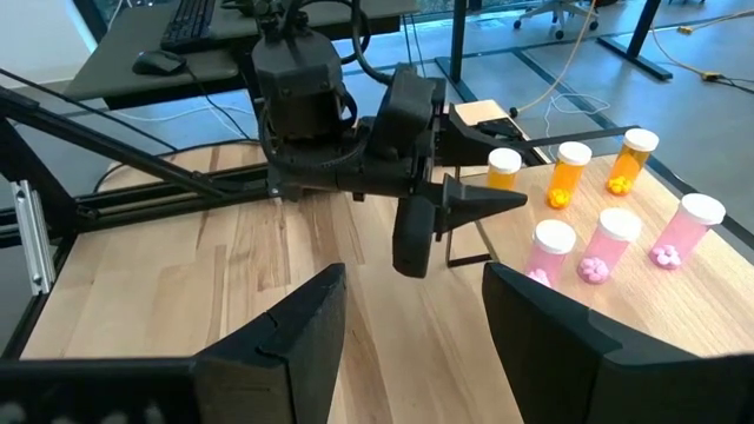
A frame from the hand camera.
Q1. Tell me the sideways distance I'd have to cover to line up with the white cap at 705,210.
A1. right 22.1 cm

Q2. Moving forward 10 cm along where it's aimed, does the hand stay short of the white cap at 705,210? Yes or no?
A2. yes

Q3. What is the remaining forward travel for the fingers to reach the orange medicine bottle at 574,152?
A3. 23.0 cm

Q4. Should the TCP slide left or right to align with the orange medicine bottle at 574,152?
A4. right

